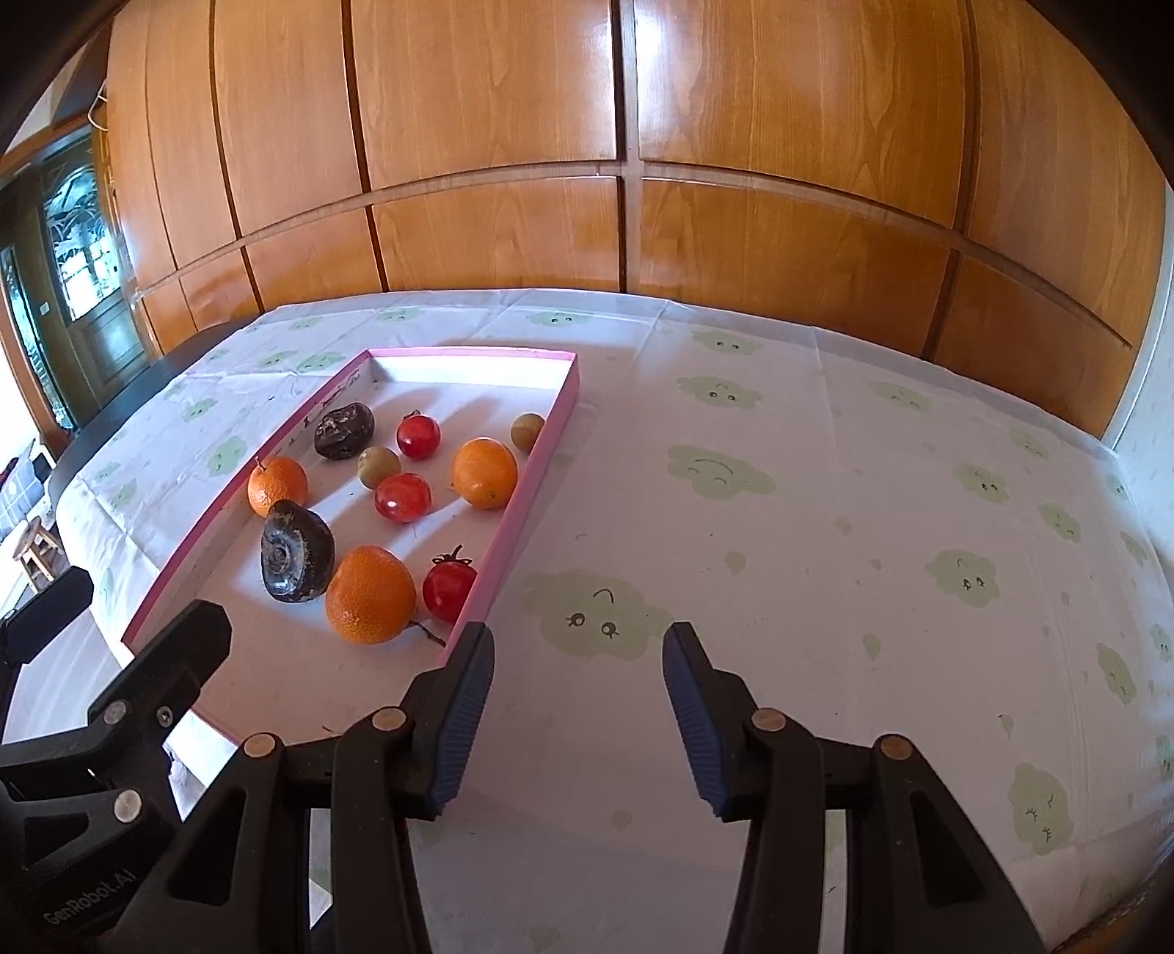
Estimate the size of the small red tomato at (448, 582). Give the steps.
True span ≈ 2.7 cm
Endpoints: (433, 615), (459, 559)
Span in pixels = sqrt((459 - 433)^2 + (615 - 559)^2) = 62 px
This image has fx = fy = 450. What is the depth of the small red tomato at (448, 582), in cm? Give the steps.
Depth = focal length * true span / span in pixels = 450 * 2.7 / 62 = 19.6 cm
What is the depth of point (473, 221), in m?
0.489
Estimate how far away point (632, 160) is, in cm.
38.9
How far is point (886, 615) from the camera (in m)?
0.189
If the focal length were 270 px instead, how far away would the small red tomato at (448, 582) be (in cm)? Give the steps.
Depth = focal length * true span / span in pixels = 270 * 2.7 / 62 = 11.8 cm
